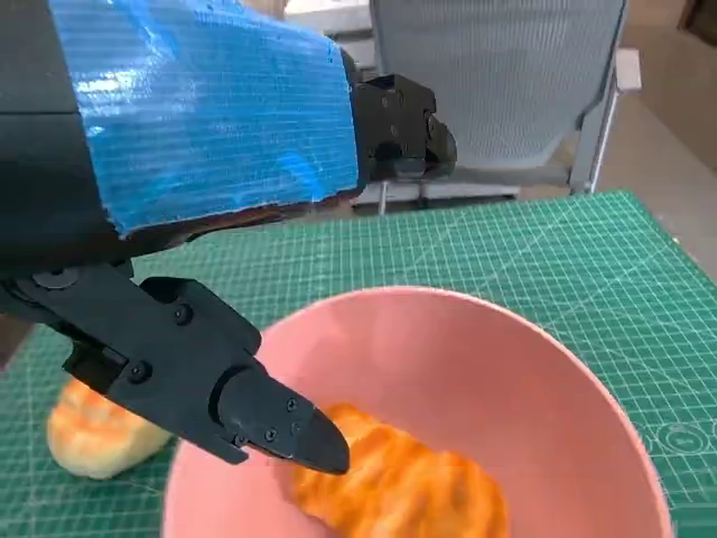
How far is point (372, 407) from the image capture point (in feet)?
0.908

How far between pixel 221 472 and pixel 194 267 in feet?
0.891

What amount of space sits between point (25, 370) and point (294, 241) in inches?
10.05

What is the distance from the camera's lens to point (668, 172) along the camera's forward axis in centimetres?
168.9

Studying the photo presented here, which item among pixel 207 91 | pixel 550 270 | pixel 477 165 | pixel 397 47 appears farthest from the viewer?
pixel 477 165

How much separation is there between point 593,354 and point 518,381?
0.119 m

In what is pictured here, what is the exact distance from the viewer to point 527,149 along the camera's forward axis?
3.381 ft

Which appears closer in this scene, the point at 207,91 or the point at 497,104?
the point at 207,91

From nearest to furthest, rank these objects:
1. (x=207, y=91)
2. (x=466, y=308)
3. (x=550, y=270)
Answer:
(x=207, y=91), (x=466, y=308), (x=550, y=270)

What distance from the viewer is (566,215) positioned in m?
0.447

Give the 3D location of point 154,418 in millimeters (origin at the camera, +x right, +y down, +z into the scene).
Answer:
(-37, 27, 80)

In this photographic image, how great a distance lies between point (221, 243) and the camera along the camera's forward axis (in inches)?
18.23

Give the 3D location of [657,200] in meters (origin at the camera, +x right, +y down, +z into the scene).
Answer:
(1.084, -0.259, 1.572)

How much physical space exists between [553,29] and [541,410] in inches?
34.19

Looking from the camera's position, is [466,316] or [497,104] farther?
[497,104]

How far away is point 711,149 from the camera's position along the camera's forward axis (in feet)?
5.824

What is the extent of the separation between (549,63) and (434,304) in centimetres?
84.3

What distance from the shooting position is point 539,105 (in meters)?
0.947

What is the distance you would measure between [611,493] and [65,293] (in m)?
0.210

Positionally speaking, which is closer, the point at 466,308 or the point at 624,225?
the point at 466,308

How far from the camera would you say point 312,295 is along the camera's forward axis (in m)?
0.392

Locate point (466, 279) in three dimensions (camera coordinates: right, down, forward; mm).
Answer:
(98, 7, 391)

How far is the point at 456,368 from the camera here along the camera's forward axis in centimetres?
26.1
